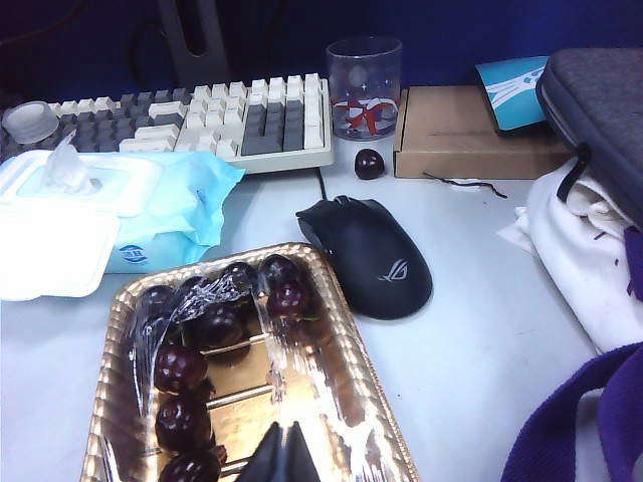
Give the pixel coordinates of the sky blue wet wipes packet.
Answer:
(165, 216)

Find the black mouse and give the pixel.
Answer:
(371, 257)

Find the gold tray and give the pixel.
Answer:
(352, 403)

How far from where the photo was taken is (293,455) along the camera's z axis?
0.274 feet

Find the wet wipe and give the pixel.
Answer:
(68, 169)
